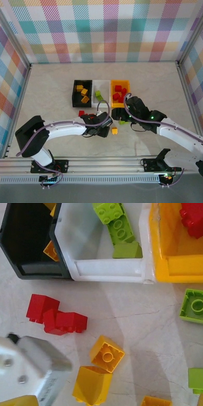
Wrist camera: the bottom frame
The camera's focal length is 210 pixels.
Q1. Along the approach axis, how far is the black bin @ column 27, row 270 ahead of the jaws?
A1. 11 inches

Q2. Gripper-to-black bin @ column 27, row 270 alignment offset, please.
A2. left: 6 inches; up: 0 inches

